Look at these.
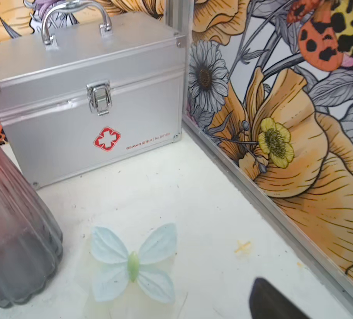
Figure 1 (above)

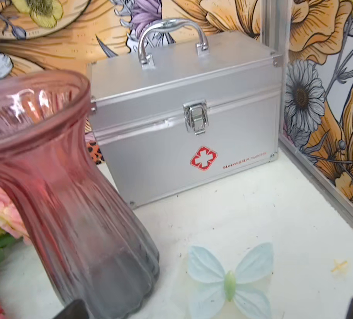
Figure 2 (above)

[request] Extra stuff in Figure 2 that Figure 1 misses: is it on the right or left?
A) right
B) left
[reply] B
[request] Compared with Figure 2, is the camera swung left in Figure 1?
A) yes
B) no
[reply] B
